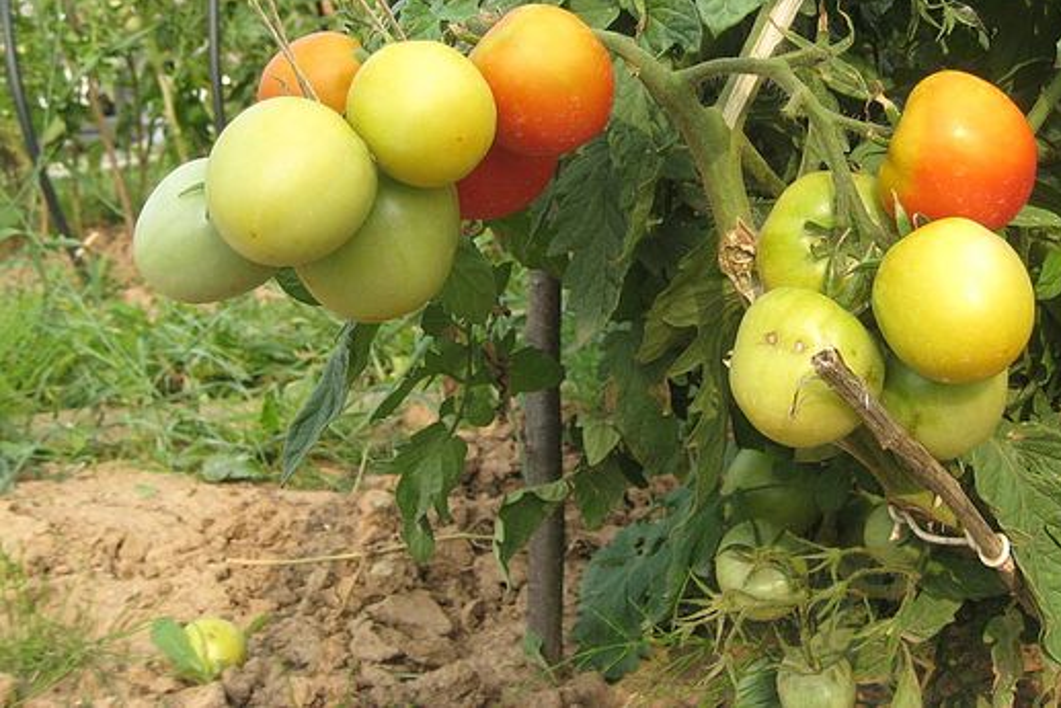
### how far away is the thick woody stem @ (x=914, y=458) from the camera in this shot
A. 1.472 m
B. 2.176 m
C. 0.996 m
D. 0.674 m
C

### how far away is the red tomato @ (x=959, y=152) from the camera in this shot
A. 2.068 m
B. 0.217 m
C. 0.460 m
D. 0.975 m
D

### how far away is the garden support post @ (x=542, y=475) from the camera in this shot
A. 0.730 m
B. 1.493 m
B

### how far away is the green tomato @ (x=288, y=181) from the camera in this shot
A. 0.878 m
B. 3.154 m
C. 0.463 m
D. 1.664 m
A

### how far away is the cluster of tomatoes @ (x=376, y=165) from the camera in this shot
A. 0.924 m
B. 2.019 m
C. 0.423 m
A

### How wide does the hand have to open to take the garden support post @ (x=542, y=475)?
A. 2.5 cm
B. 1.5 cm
A

